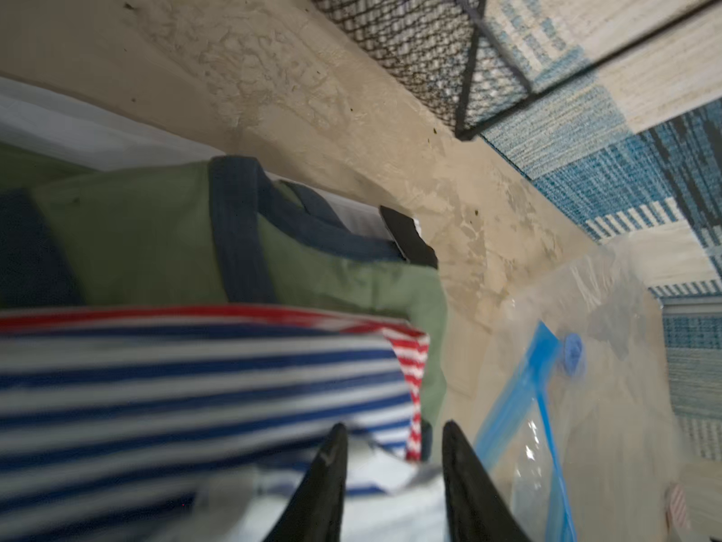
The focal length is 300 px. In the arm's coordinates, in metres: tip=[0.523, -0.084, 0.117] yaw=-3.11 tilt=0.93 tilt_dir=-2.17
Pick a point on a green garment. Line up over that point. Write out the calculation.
Green garment: at (141, 235)
Spot straight below the gripper: (291, 394)
Offset right in the image ≈ -0.073 m
Offset up in the image ≈ 0.063 m
Image right, in the arm's axes = (cos(yaw), sin(yaw)) = (cos(-3.11), sin(-3.11)) = (-1.000, -0.032)
Image up, in the arm's axes = (-sin(yaw), cos(yaw)) = (0.032, -1.000)
Move = offset right * image right + offset up * image up = -0.073 * (-1.000, -0.032) + 0.063 * (0.032, -1.000) = (0.075, -0.061) m
Target = tip + move = (0.523, -0.084) + (0.075, -0.061) = (0.598, -0.145) m
Length of the move = sqrt(0.075^2 + (-0.061)^2) = 0.097 m
Lined up before moving (within 0.02 m)? 0.097 >= 0.02, so no
